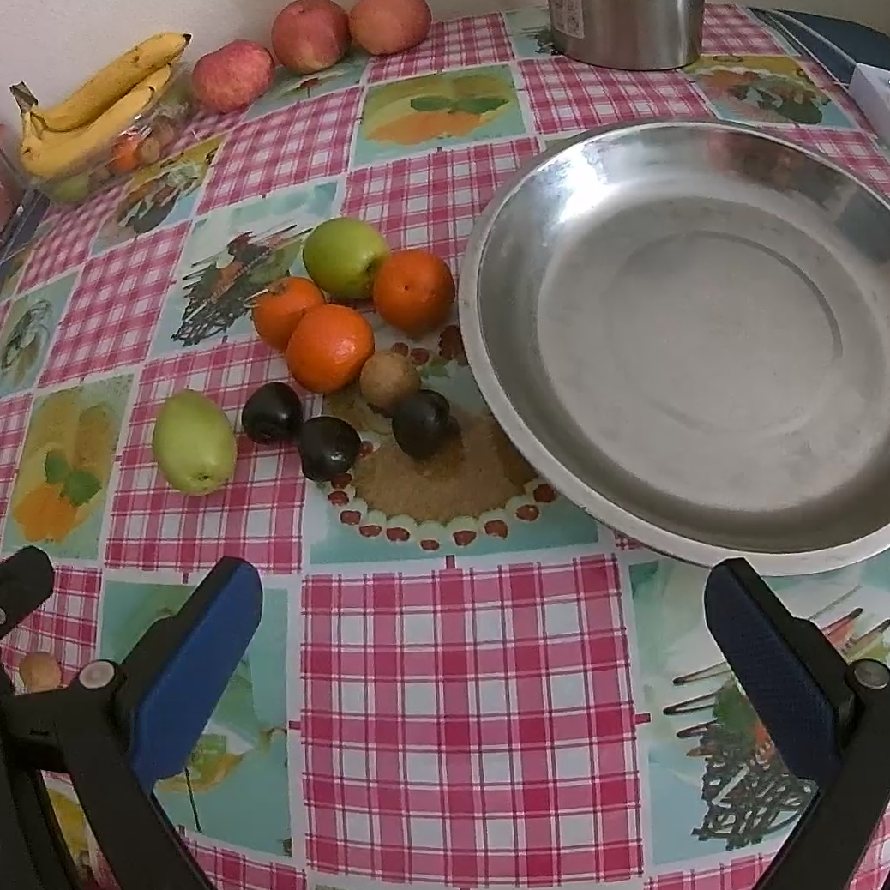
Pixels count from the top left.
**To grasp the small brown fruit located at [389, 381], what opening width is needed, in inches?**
1 inch.

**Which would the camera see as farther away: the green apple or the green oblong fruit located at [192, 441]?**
The green apple.

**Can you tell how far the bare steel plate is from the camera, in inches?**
9 inches.

